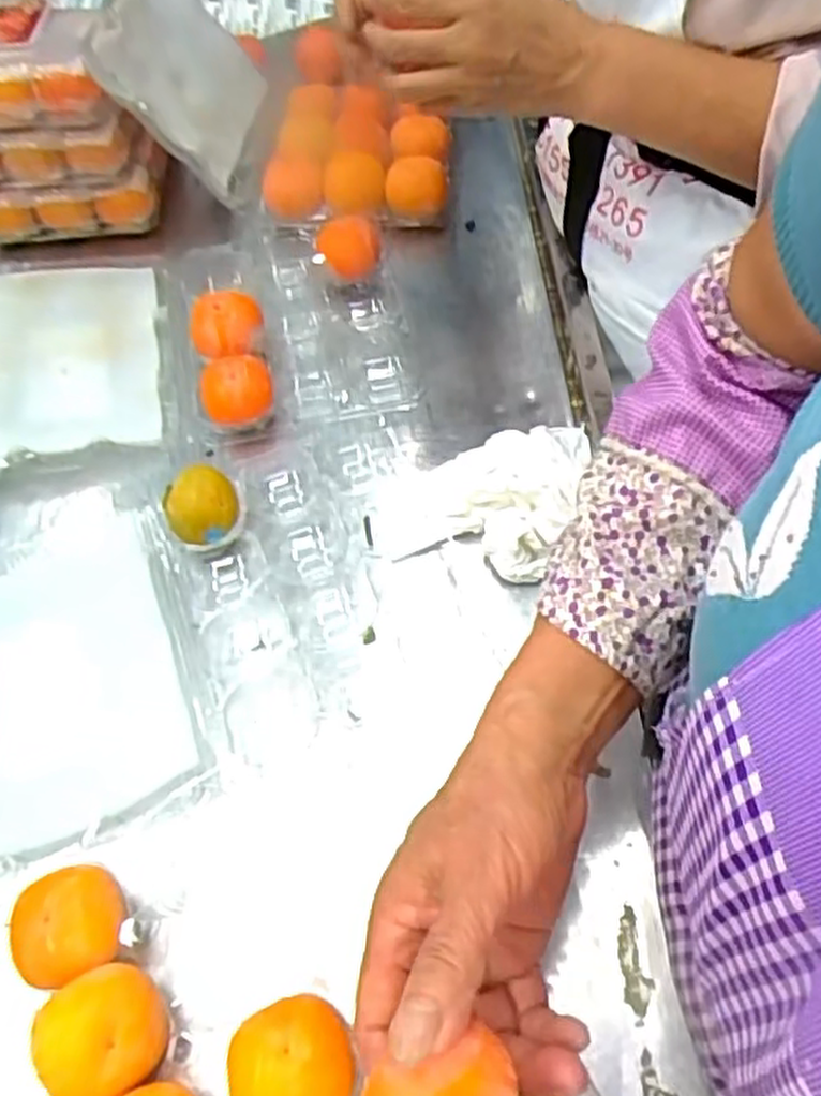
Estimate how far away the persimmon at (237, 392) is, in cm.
61.1
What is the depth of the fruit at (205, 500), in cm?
54.7
